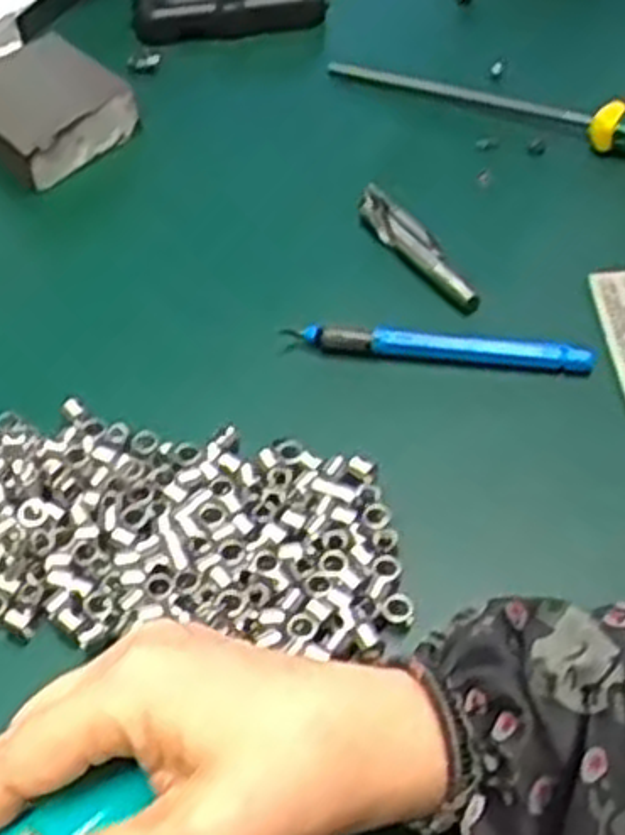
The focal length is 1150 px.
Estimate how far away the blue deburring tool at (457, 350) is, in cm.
46.9
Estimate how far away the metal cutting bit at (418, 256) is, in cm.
50.9
